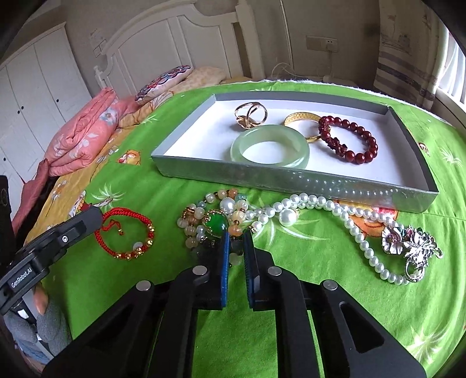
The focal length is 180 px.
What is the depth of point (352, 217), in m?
0.122
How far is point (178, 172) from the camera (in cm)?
18.2
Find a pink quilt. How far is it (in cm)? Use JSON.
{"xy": [89, 141], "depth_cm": 69.3}
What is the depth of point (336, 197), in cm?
12.9
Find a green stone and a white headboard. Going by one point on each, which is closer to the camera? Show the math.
Green stone: at (217, 223), depth ≈ 13.6 cm
White headboard: at (177, 42), depth ≈ 79.3 cm
Compare the depths: 13.6 < 79.3
Answer: green stone
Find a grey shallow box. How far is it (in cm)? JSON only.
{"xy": [188, 149], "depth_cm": 22.4}
